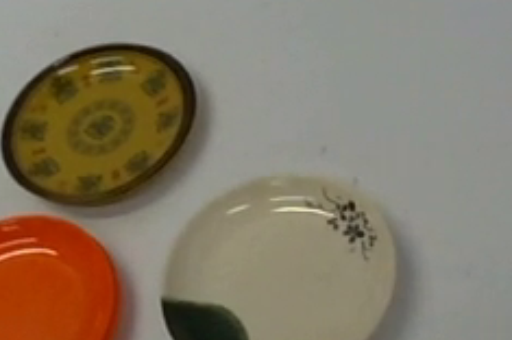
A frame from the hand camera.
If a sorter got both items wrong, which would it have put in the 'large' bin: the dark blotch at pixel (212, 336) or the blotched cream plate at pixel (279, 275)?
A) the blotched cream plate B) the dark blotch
B) the dark blotch
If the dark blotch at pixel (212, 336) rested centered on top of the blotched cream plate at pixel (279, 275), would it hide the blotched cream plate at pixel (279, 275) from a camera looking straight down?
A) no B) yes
A) no
